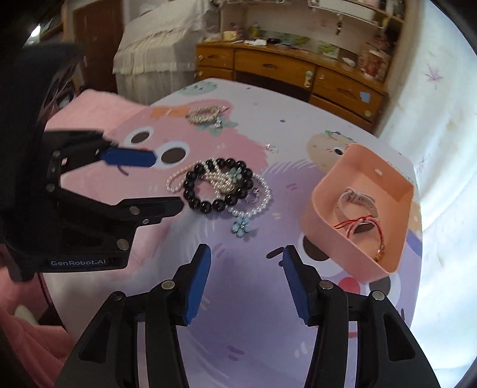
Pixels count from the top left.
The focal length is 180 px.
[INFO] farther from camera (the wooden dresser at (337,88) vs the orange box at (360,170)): The wooden dresser.
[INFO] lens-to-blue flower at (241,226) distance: 8.3 inches.
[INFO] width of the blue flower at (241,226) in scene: 0.8 inches.
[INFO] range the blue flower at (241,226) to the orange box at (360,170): 9.1 inches.
